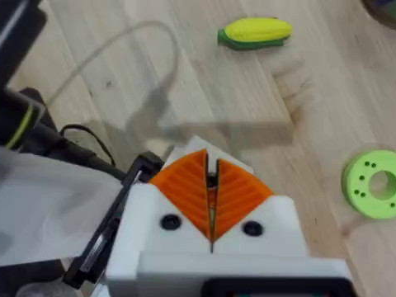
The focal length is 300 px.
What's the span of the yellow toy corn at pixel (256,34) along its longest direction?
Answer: About 0.090 m, I think.
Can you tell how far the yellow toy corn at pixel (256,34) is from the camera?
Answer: I'd estimate 0.361 m.
